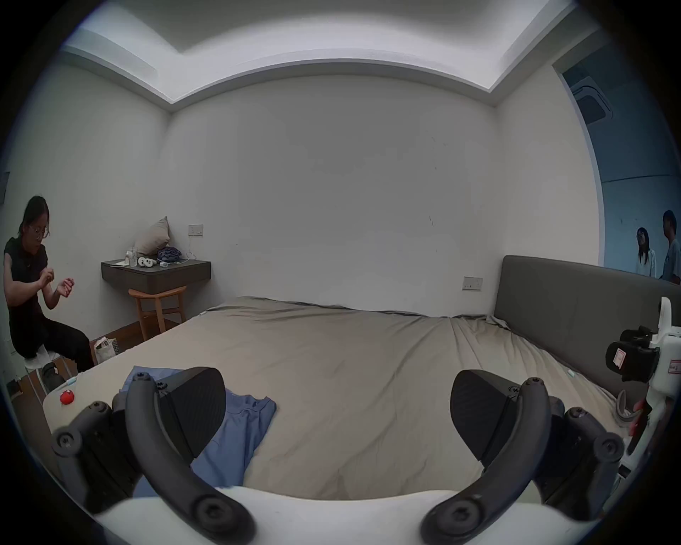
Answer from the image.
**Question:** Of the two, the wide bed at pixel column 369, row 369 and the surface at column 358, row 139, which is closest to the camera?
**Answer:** wide bed at pixel column 369, row 369

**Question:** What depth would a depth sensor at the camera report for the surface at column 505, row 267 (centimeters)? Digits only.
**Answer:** 117

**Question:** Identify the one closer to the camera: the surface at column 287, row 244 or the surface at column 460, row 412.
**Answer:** surface at column 460, row 412

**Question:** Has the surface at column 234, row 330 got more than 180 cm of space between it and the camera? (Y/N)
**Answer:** N.

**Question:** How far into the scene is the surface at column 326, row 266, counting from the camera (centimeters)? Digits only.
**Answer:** 134

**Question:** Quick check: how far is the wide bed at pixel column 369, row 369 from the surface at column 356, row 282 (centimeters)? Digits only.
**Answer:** 73

